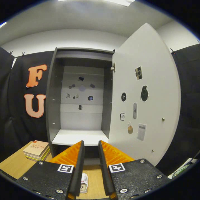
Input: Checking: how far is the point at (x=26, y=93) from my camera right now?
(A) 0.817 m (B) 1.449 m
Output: (A) 0.817 m
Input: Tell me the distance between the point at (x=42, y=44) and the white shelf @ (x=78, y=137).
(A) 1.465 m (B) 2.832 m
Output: (A) 1.465 m
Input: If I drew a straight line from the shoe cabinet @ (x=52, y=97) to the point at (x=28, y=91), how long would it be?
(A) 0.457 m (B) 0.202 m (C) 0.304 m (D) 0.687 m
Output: (D) 0.687 m
